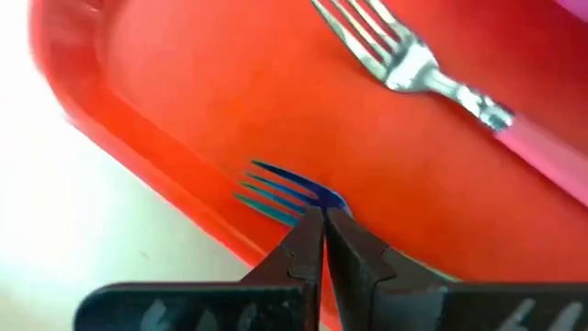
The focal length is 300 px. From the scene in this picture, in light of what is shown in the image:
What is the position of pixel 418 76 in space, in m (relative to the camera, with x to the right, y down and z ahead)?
(0.053, -0.040, 0.129)

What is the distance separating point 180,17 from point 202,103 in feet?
0.157

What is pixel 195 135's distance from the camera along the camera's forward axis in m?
0.156

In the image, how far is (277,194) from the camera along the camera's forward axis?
14.6 centimetres

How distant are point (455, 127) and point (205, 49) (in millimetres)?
127

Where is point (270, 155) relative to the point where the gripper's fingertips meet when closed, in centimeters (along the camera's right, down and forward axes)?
(-2.3, -2.5, 3.8)

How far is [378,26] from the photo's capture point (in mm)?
134

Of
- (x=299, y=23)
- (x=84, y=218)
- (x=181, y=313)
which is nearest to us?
(x=181, y=313)

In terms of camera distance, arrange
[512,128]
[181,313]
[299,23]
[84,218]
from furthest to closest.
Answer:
[84,218]
[299,23]
[512,128]
[181,313]

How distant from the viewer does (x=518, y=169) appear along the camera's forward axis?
0.125 metres

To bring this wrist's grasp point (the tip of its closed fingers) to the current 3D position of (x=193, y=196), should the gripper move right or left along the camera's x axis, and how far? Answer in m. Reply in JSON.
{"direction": "left", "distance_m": 0.059}

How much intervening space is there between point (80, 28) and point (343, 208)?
0.557 feet

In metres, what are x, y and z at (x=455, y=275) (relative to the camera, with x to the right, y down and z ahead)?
(0.072, 0.048, 0.133)

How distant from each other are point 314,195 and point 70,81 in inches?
5.58

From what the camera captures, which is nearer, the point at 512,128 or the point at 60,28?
the point at 512,128

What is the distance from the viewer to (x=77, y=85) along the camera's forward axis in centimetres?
15.7

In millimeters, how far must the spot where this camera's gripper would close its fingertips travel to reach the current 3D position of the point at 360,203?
36

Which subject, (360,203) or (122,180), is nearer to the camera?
(360,203)

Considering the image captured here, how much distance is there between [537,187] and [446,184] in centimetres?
3.6

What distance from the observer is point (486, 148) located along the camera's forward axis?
0.127 m

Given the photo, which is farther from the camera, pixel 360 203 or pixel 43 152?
pixel 43 152

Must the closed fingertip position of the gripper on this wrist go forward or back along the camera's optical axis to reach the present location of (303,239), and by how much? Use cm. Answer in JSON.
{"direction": "back", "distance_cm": 3.2}

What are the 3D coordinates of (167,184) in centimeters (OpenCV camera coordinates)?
(-6.2, 0.8, 14.3)

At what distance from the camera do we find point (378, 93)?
0.447 ft

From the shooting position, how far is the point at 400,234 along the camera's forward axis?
13.7 cm

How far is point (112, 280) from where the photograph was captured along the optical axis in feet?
0.558

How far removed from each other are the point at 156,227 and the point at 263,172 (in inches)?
2.90
